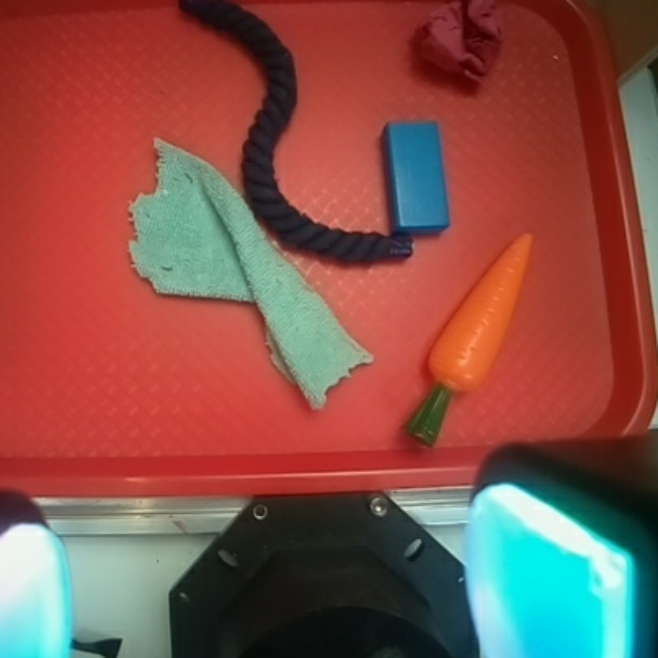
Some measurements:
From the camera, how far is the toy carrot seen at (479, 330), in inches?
I'd say 11 in.
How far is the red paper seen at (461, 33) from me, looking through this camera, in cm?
29 cm, roughly.
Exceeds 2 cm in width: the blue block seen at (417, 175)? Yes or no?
yes
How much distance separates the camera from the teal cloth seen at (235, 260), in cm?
Somewhere near 29 cm.
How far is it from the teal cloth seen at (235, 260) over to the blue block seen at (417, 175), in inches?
About 4 in.
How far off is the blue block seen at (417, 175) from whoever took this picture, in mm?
Somewhere near 291 mm.
